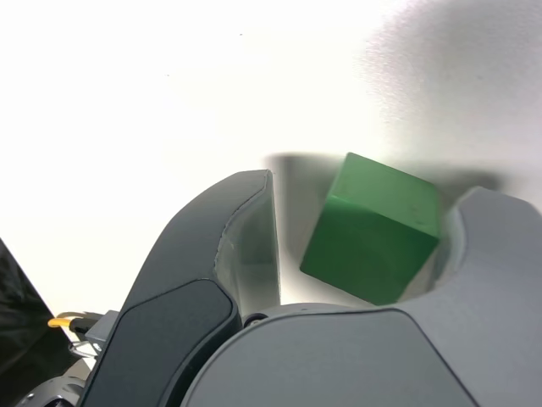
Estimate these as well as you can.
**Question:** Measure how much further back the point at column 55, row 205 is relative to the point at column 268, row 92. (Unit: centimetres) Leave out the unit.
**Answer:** 10.9

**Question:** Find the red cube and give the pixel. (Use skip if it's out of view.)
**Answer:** skip

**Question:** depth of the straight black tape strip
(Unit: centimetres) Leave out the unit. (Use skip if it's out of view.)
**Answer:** skip

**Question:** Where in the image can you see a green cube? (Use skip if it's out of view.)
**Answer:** column 373, row 230

